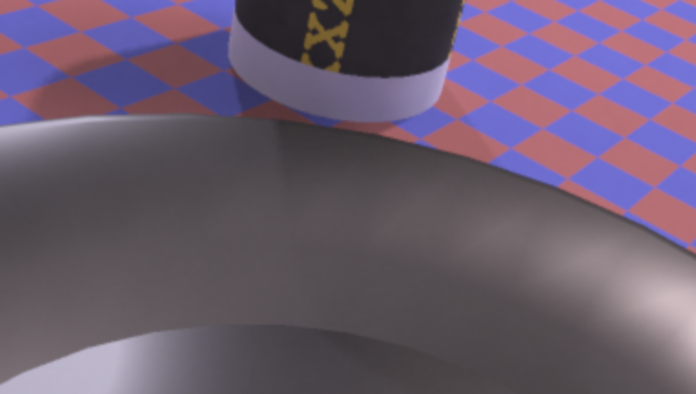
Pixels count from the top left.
Query: Estimate the camera's range to the surface at column 365, row 373. [millimeters] Number only.
Result: 232
Query: Check if the surface at column 327, row 15 is closer to camera than the surface at column 385, row 367.
Result: no
Query: is the surface at column 144, row 177 closer than 600 mm to the camera
Result: yes
Query: What distance separates the surface at column 223, row 130 from the camera? [millimeters] Number only.
Result: 269
Query: Please report the distance between the lens and the surface at column 452, row 265. [millimeters] Number only.
Result: 256
